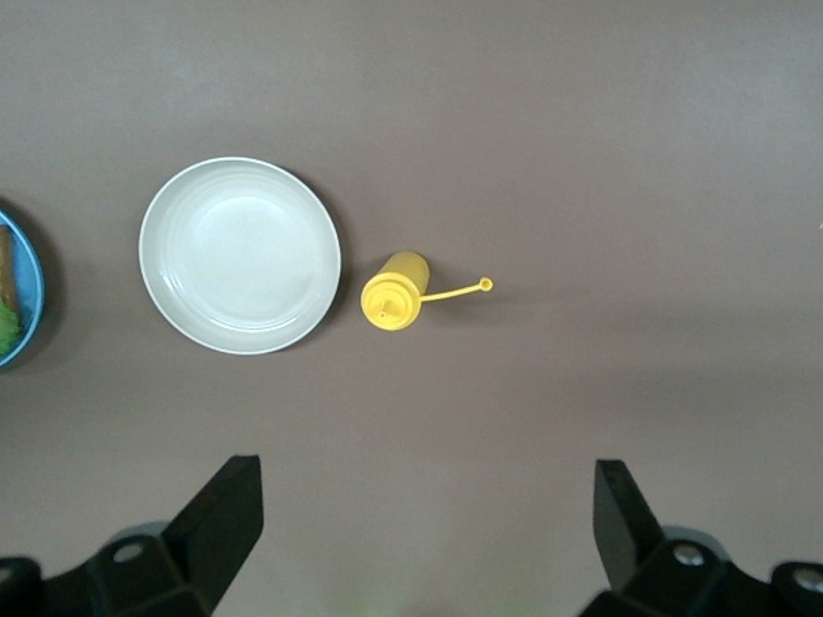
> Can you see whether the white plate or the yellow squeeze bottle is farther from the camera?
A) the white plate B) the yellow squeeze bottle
A
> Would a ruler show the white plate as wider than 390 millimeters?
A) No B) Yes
A
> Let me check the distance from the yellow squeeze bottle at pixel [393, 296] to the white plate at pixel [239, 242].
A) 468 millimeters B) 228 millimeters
B
